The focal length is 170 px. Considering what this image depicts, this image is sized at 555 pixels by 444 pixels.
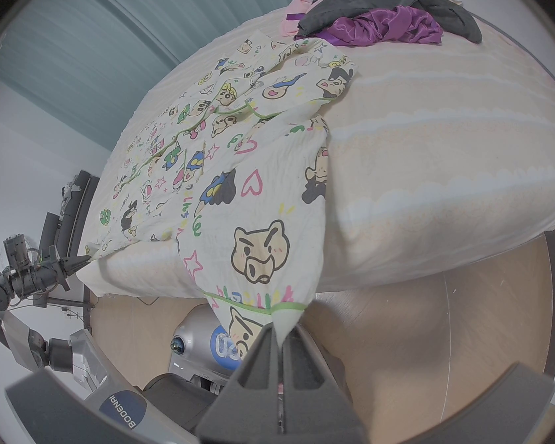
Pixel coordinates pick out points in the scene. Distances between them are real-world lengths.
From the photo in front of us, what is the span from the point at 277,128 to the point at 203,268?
0.135 meters

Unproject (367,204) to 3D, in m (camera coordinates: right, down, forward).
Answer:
(0.068, -0.014, 0.120)

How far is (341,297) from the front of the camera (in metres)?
0.466

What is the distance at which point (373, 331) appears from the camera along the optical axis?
39.2 cm

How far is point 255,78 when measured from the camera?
0.224 m

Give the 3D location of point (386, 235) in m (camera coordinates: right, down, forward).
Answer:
(0.083, 0.009, 0.117)

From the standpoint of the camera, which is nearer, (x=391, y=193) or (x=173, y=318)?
(x=391, y=193)

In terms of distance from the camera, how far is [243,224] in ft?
0.406

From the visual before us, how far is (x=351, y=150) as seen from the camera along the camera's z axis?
13.1cm

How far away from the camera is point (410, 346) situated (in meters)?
0.334

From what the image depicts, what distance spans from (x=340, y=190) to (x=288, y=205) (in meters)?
0.045

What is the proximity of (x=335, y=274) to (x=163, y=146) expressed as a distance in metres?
0.351

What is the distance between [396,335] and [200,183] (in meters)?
0.585

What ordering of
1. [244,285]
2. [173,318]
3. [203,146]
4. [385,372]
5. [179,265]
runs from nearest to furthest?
[244,285]
[179,265]
[203,146]
[385,372]
[173,318]

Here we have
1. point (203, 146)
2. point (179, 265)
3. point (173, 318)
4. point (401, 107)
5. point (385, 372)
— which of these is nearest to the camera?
point (401, 107)

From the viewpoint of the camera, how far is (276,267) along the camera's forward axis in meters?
0.099

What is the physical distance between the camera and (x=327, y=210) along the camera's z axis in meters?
0.130

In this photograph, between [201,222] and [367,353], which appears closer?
[201,222]

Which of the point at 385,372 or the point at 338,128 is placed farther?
the point at 385,372

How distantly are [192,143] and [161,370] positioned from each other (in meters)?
1.119

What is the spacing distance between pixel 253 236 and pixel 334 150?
9.7cm

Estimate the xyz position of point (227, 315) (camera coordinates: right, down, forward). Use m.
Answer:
(-0.034, 0.063, 0.103)

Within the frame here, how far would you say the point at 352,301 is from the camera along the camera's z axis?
0.448m
